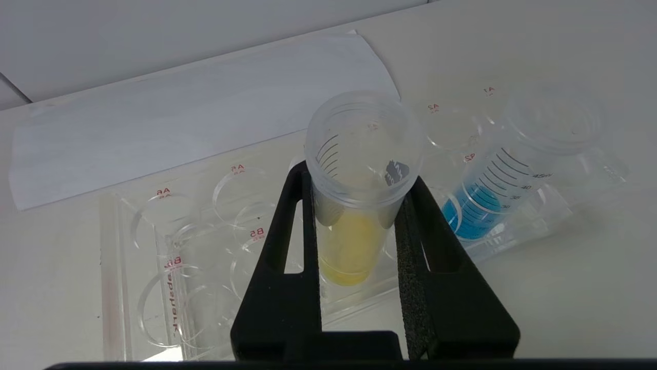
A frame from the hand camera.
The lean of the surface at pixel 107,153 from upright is 88 deg.
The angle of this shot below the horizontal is 60 deg.
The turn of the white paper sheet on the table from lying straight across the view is 21 deg.
